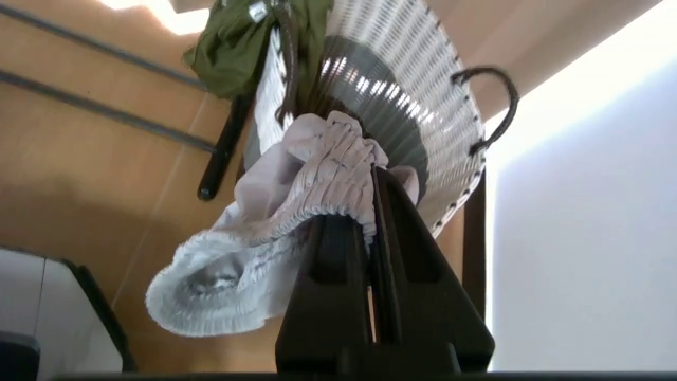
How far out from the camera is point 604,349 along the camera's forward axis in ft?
1.947

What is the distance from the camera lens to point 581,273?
66.1cm

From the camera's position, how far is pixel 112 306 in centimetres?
62.0

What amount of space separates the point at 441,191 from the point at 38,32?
0.874 meters

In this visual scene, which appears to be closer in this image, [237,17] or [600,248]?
[237,17]

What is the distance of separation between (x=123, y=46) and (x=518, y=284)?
1047 mm

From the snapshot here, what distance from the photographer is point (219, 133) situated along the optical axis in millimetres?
768

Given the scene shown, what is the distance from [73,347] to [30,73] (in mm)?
589

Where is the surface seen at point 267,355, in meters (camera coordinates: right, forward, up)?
(-0.144, 0.688, -0.327)

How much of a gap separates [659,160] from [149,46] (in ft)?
3.439

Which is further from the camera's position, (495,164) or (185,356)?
(495,164)

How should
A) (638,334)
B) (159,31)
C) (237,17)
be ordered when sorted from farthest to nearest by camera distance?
1. (159,31)
2. (638,334)
3. (237,17)

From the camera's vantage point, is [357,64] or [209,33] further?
[357,64]

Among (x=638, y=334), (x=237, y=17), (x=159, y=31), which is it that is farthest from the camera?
(x=159, y=31)

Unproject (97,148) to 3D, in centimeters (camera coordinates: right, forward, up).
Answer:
(-48.6, 68.2, 9.0)

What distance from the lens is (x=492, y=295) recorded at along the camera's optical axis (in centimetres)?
83.7

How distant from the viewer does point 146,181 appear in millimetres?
696

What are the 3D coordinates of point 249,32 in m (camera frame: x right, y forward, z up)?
(-0.101, 0.384, 0.182)

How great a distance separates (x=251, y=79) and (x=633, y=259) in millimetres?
692

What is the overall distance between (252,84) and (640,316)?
705 millimetres

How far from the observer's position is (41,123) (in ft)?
2.163

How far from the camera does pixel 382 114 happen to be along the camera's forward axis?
26.72 inches

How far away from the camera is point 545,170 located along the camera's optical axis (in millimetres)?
787
